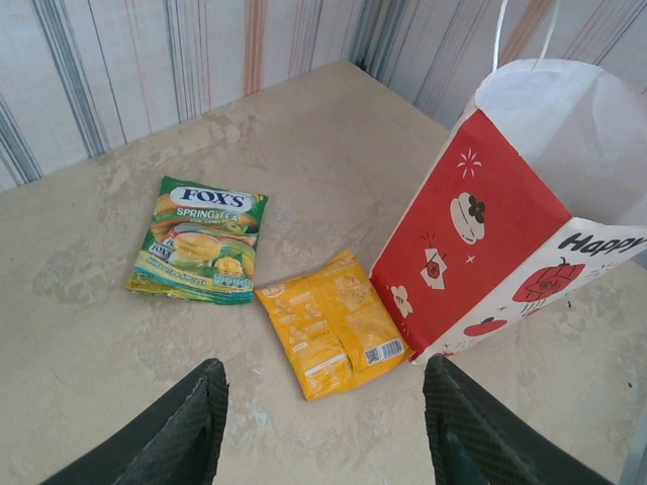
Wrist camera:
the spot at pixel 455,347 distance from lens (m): 0.398
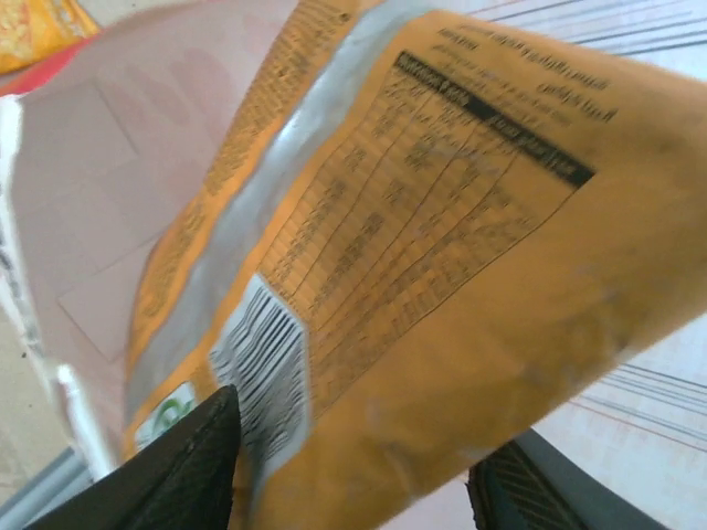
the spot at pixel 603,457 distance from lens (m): 0.276
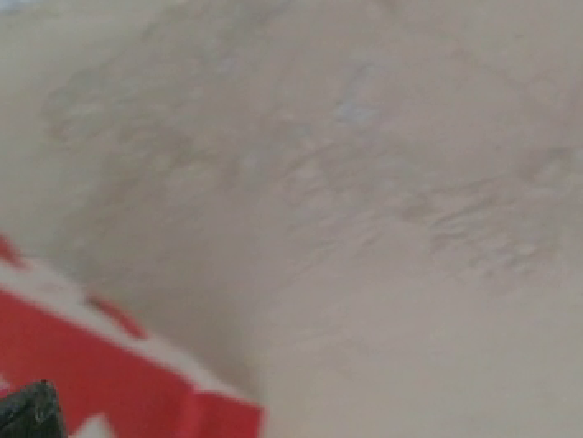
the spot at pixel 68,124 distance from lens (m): 0.556
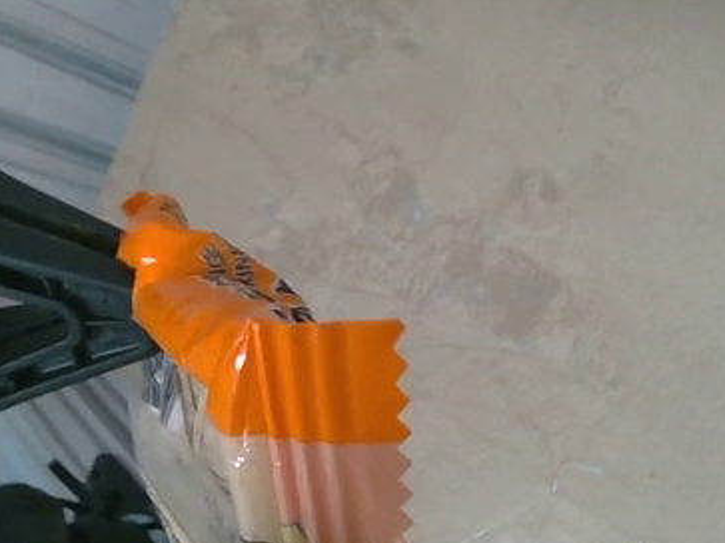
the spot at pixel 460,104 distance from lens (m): 0.451
